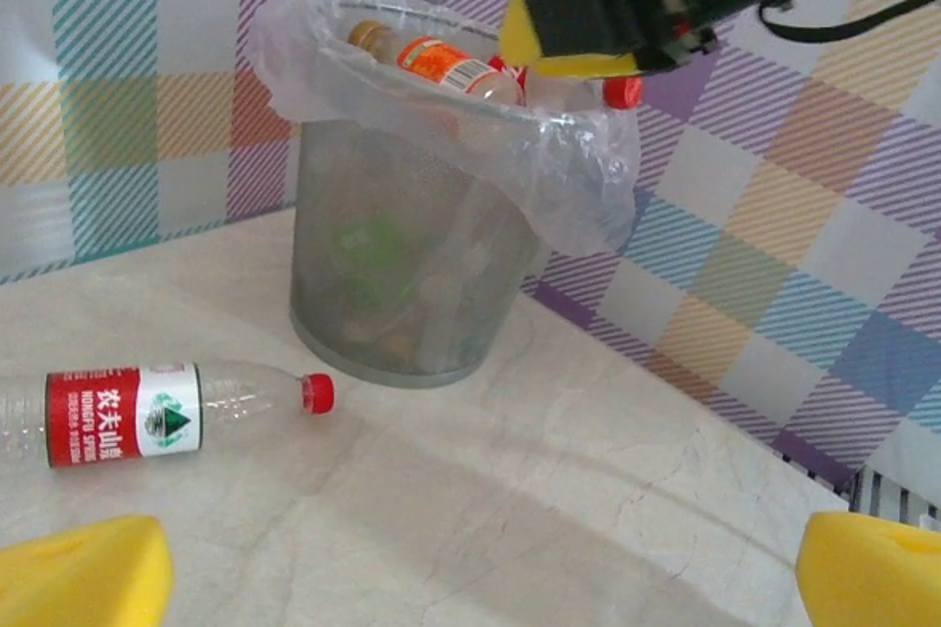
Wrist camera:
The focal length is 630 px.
Which way should the red cap at [318, 387] slide to reach the nearer side edge of the photo, right or left?
left
Would lifting the red cap at [318, 387] straight up in the picture leave it on the left side of the image?
yes
